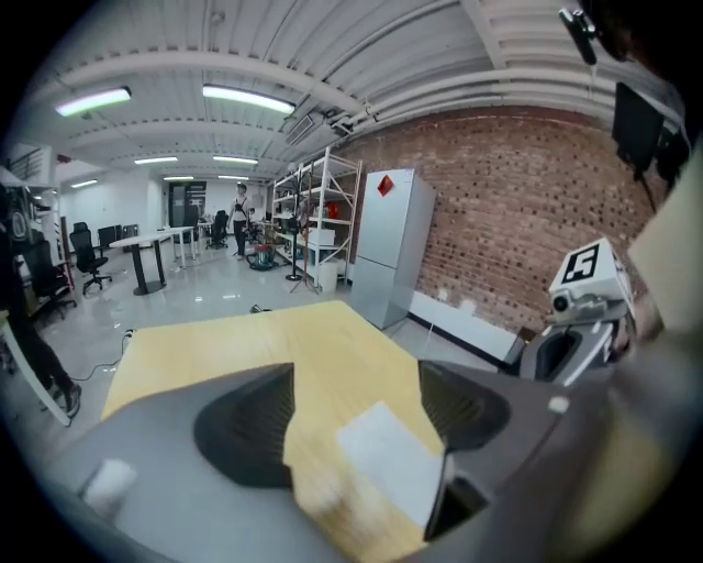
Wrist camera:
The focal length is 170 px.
Tell me which of the surface at (343, 170) and the surface at (333, 423) sits nearer to the lens.
surface at (333, 423)
Which has the lower depth value, the surface at (358, 168) or the surface at (336, 241)?
surface at (358, 168)
The surface at (274, 324) is how far from the camera, in m? No need to be exact. Number only.
0.4
Range to the surface at (311, 179), in m? No need to be exact. Number only.
1.9
i need the depth for the surface at (226, 334)
Use m. No need to be exact. Number only.
0.3
